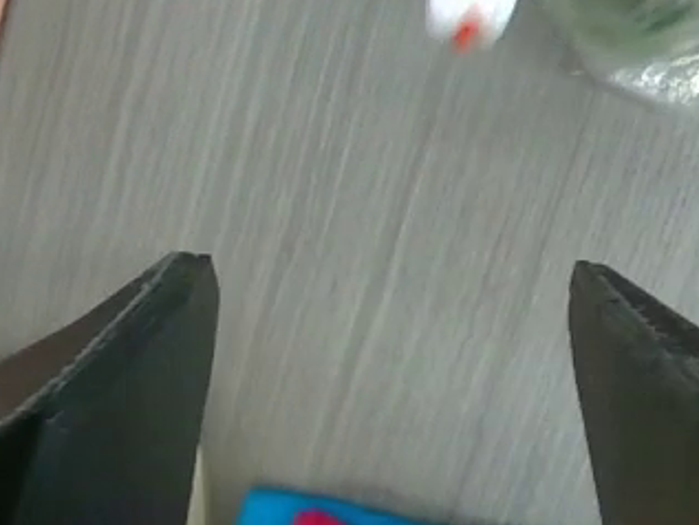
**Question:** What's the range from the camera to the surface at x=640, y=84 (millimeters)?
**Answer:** Looks like 344 millimeters.

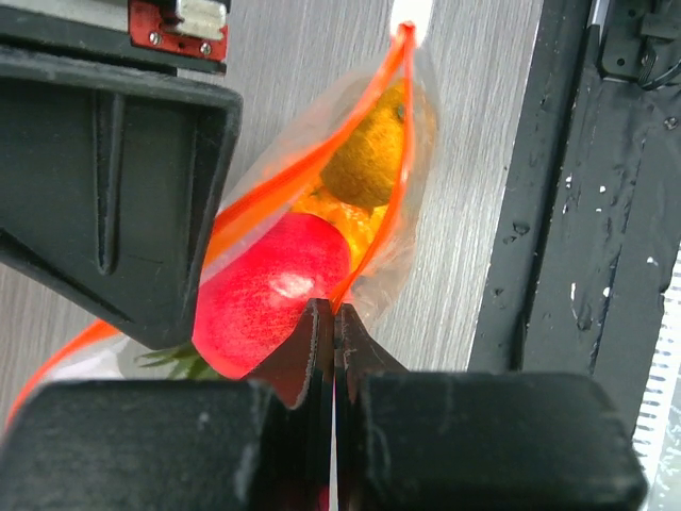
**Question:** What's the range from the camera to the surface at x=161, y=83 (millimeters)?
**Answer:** Looks like 81 millimeters.

